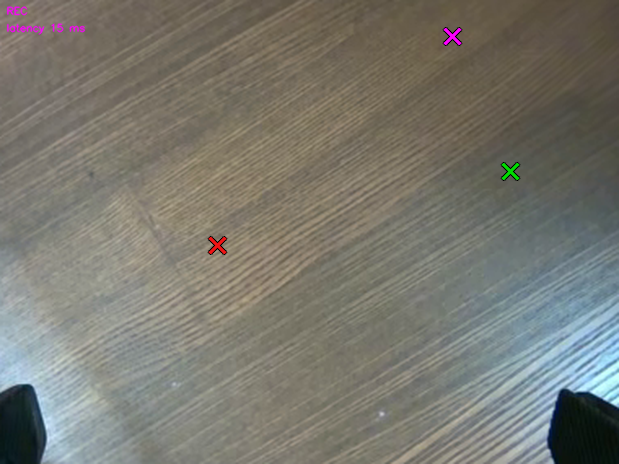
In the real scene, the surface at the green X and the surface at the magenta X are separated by 0.090 meters, point to point.
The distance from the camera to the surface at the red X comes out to 0.310 meters.
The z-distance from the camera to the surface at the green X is 0.316 meters.
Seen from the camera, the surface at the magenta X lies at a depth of 0.320 meters.
